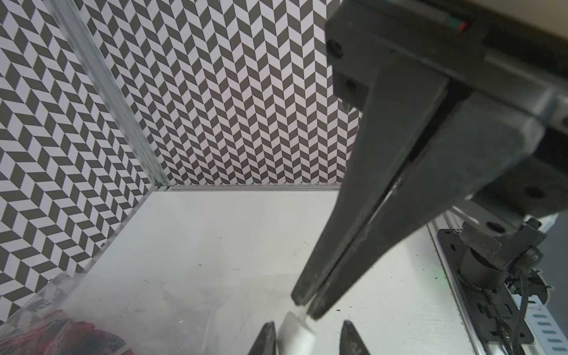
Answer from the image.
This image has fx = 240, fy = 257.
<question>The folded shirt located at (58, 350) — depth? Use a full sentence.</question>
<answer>The folded shirt located at (58, 350) is at a depth of 34.2 centimetres.</answer>
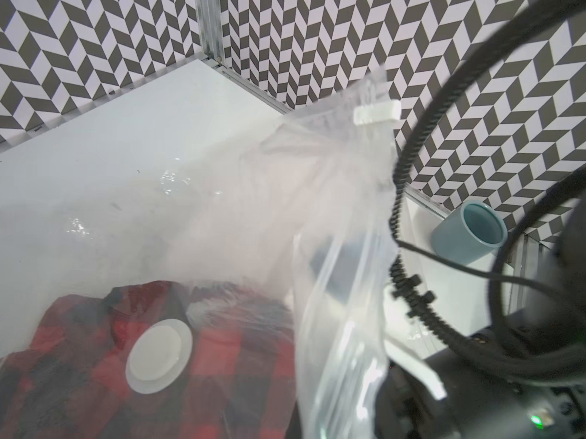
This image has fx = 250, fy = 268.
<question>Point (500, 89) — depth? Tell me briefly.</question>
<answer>Point (500, 89) is at a depth of 34.9 centimetres.</answer>
